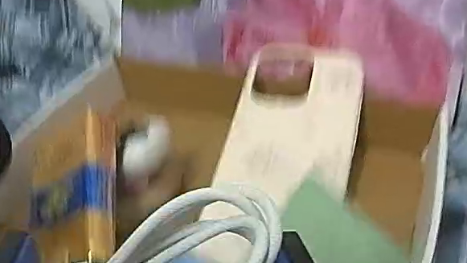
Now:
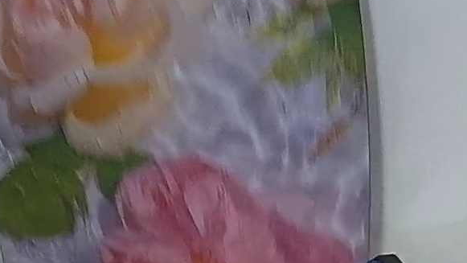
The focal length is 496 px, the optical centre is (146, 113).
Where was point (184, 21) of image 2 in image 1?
out of view
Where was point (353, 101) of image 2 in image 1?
out of view
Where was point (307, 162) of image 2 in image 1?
out of view
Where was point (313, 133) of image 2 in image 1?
out of view
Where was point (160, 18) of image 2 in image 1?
out of view
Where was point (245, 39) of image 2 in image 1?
out of view
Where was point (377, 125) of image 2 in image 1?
out of view
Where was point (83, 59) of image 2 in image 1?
out of view
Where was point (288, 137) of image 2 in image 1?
out of view
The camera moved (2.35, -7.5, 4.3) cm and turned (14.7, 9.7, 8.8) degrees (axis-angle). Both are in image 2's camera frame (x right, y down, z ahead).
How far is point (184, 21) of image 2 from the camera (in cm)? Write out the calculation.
Match in image 1: out of view, so can't triangulate
Depth ≈ 30.1 cm
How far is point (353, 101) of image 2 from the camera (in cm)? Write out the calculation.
Match in image 1: out of view, so can't triangulate
Depth ≈ 25.7 cm
